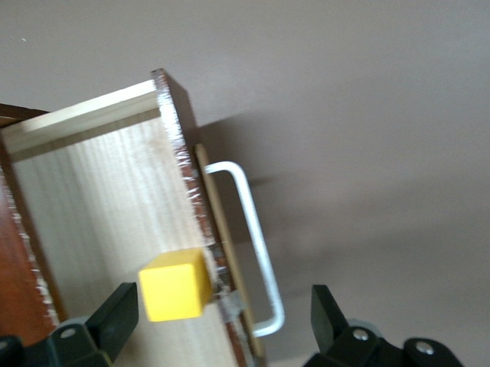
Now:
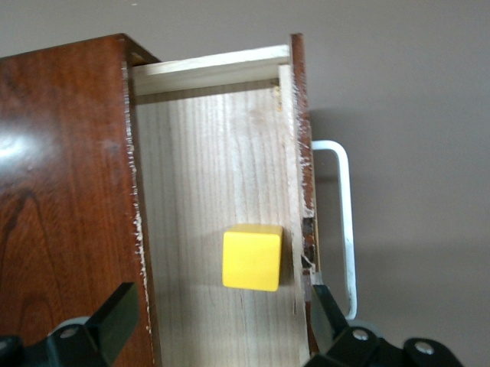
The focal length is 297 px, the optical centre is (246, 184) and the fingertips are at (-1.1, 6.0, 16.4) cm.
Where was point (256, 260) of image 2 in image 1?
[177, 290]
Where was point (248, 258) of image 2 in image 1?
[168, 291]
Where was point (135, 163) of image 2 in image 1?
[26, 229]
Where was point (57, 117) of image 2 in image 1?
out of view
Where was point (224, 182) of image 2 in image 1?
[140, 216]
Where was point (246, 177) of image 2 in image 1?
[160, 206]
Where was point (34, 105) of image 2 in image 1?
out of view
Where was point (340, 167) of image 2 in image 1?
[238, 183]
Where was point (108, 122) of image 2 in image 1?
out of view
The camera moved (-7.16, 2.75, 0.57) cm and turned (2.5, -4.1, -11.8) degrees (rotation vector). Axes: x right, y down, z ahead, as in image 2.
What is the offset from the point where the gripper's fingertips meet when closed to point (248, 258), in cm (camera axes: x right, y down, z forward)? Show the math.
Same point in image 1: (168, 291)
Lens distortion: small
With the camera's turn undone = (168, 291) rotated by (-2.5, 4.1, 11.8) degrees = (168, 288)
Disparity in x = 168 - 248 = -80 px
Pixels from centre = 168 - 246 = -78 px
Depth = (focal length * move right - pixels from centre * move ahead) / disparity = (297 * (-7.16) - (-78) * 0.57) / (-80) = (-2126.52 - (-44.46)) / (-80) = -2082.06 / (-80) = 26.0 cm
Right of the camera = (x - centre x) * depth / focal length = (248 - 246) * 26.0 / 297 = 0.2 cm
Down from the camera = (y - centre y) * depth / focal length = (258 - 184) * 26.0 / 297 = 6.5 cm
From the fingertips = (right, down, depth) - fingertips = (0.2, 6.5, 26.0) - (-1.1, 6.0, 16.4) = (1.3, 0.5, 9.6) cm
If I closed now, would that point be between the fingertips? no
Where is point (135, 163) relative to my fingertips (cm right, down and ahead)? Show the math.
Same point in image 1: (26, 229)
Lens distortion: small
With the camera's turn undone = (26, 229) rotated by (-2.5, 4.1, 11.8) degrees = (51, 198)
Disparity in x = 51 - 135 = -84 px
Pixels from centre = 51 - 246 = -195 px
Depth = (focal length * move right - pixels from centre * move ahead) / disparity = (297 * (-7.16) - (-195) * 0.57) / (-84) = (-2126.52 - (-111.15)) / (-84) = -2015.37 / (-84) = 24.0 cm
Right of the camera = (x - centre x) * depth / focal length = (135 - 246) * 24.0 / 297 = -9.0 cm
Down from the camera = (y - centre y) * depth / focal length = (163 - 184) * 24.0 / 297 = -1.7 cm
From the fingertips = (right, down, depth) - fingertips = (-9.0, -1.7, 24.0) - (-1.1, 6.0, 16.4) = (-7.9, -7.7, 7.6) cm
If I closed now, would that point be between the fingertips? no
